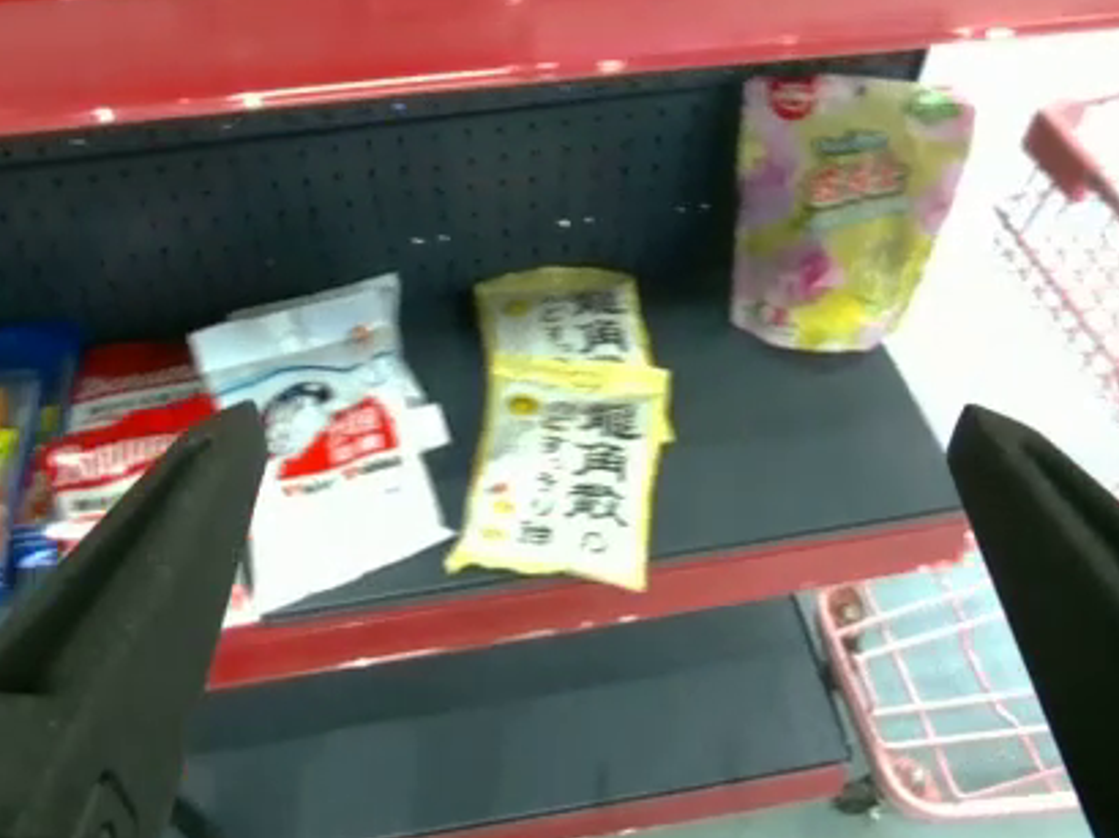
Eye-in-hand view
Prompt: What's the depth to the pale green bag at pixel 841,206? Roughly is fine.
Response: approx. 67 cm

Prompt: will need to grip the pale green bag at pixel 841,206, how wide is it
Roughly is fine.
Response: approx. 15 cm

